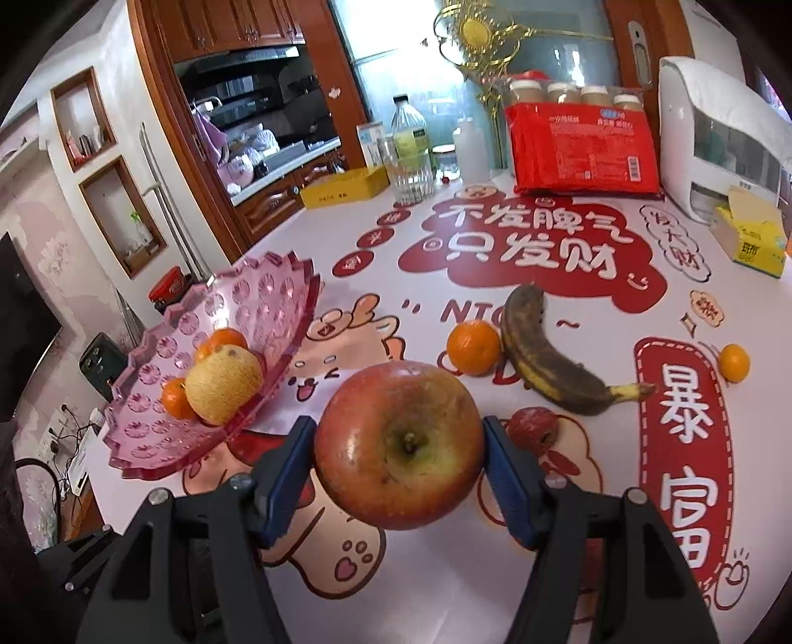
- Always grabbing the rightmost remaining item in view, which of the apple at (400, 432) or the banana gets picked second?
- The apple.
- Which way, right or left, would the banana travel in the picture if someone kicked it straight at the apple?
- Left.
- To get the apple sharp after focusing on the banana, would the focus have to move closer in?
- Yes.
- Assuming identical actual sizes, which would cover more pixels: the apple or the banana?
- The apple.
